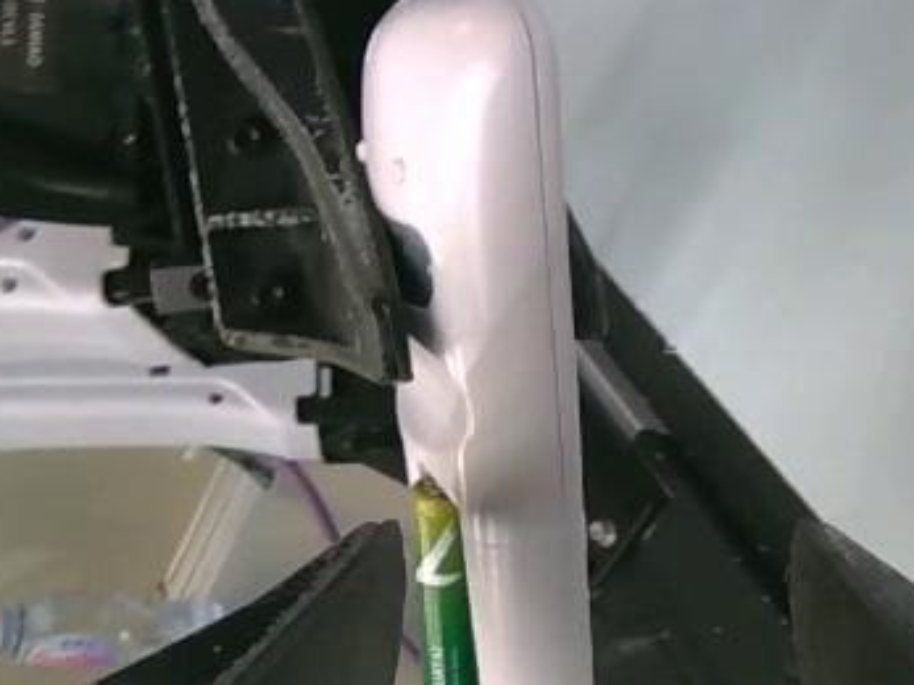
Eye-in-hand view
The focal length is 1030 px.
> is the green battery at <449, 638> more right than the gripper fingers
no
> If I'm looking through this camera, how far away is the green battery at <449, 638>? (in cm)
17.8 cm
